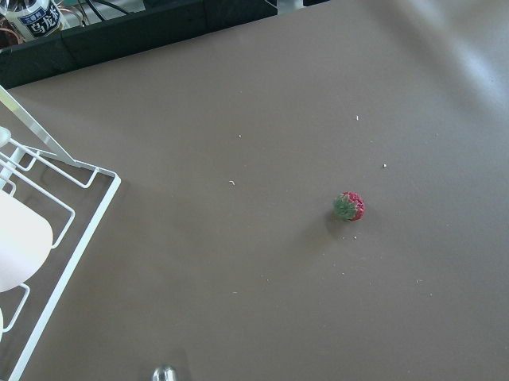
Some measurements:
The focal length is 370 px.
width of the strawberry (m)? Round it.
0.03

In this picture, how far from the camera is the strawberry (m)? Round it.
0.38

